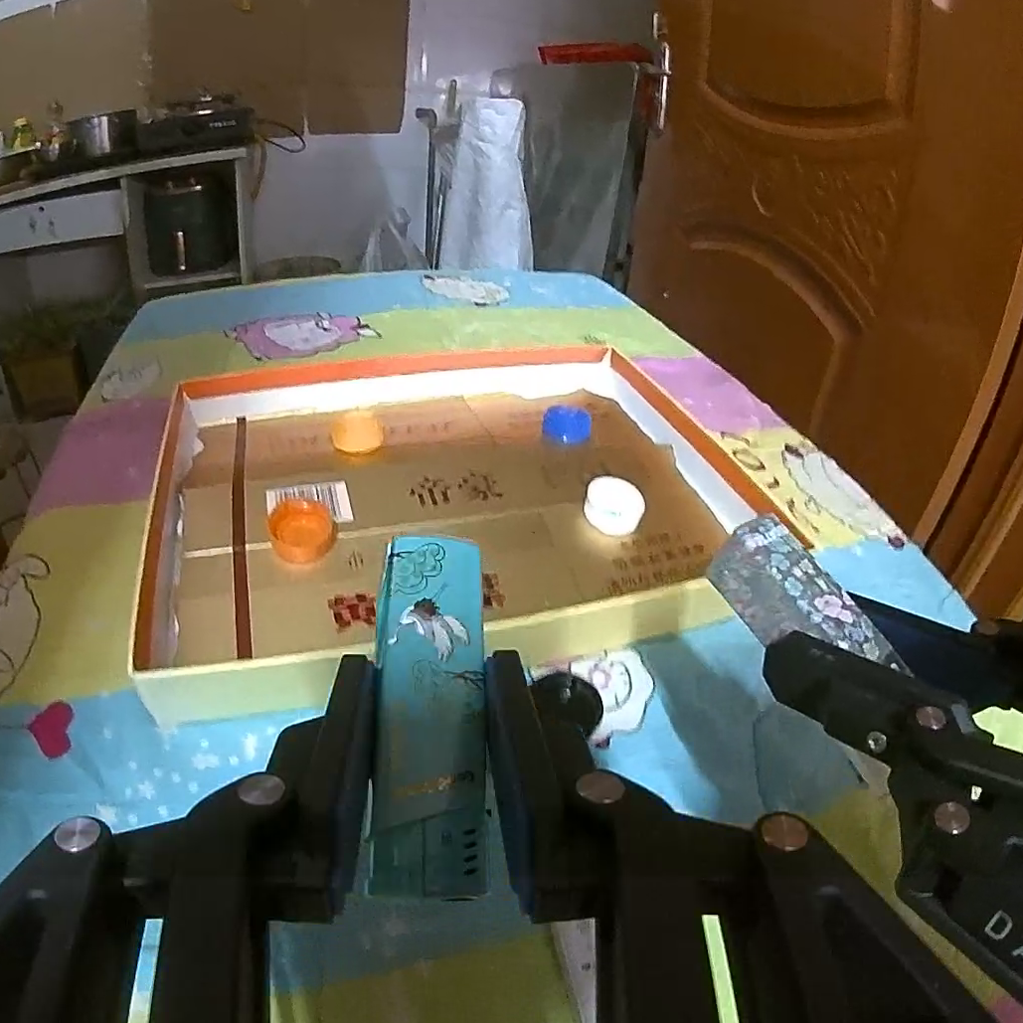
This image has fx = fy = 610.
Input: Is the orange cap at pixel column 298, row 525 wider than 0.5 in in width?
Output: Yes.
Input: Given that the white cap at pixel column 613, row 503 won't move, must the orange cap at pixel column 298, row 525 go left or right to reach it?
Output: Right.
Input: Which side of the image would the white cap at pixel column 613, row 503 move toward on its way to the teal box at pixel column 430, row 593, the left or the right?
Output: Left.
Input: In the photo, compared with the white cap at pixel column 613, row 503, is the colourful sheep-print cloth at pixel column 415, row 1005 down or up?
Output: Down.
